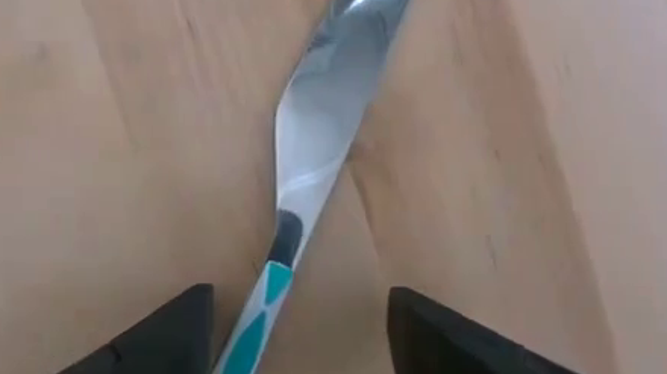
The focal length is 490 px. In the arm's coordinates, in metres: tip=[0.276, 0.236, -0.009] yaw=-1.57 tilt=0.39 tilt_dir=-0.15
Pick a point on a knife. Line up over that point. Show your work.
Knife: at (291, 232)
Going straight down, the gripper lands at: (310, 300)
Gap right in the image ≈ -0.005 m
Gap up in the image ≈ 0.016 m
Image right, in the arm's axes = (cos(yaw), sin(yaw)) = (cos(-1.57), sin(-1.57)) = (0.001, -1.000)
Image up, in the arm's axes = (-sin(yaw), cos(yaw)) = (1.000, 0.001)
Move = gap right × image right + gap up × image up = -0.005 × (0.001, -1.000) + 0.016 × (1.000, 0.001) = (0.016, 0.005) m
Target = tip + move = (0.276, 0.236) + (0.016, 0.005) = (0.292, 0.241) m
Distance to move = √(0.016² + 0.005²) = 0.017 m
Lined up before moving (within 0.02 m)? 0.017 < 0.02, so yes
